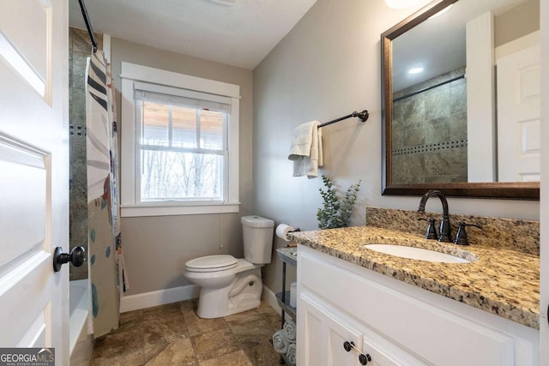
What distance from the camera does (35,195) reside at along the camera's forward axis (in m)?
0.58

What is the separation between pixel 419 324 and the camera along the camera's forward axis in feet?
1.99

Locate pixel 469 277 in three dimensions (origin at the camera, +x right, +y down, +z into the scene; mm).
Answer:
(459, 222, 574)

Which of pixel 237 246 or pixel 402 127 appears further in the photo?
pixel 237 246

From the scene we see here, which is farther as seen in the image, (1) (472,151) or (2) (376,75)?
(2) (376,75)

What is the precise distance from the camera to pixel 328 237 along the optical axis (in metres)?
1.03

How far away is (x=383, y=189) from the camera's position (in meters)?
1.25

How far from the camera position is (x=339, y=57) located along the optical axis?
1551 millimetres

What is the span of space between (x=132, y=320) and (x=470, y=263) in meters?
2.38

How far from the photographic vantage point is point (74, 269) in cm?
204

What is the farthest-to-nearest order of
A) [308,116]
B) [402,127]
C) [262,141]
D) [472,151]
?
[262,141] → [308,116] → [402,127] → [472,151]

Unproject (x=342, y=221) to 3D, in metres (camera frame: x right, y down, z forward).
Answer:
(0.40, 0.23, 1.44)

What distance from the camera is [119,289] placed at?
1858 mm

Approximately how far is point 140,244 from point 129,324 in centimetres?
64

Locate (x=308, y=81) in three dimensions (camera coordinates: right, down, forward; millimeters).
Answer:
(257, -773, 1847)

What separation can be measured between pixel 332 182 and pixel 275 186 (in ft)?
2.52

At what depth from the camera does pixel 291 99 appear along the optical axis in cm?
205

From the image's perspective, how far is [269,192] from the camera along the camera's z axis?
2.39 metres

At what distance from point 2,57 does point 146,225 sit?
2071 mm

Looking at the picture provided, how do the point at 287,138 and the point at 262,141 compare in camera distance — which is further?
the point at 262,141

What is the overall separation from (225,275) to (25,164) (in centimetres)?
172

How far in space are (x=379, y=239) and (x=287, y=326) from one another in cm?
91

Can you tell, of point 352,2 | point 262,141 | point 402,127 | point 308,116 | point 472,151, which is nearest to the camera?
point 472,151
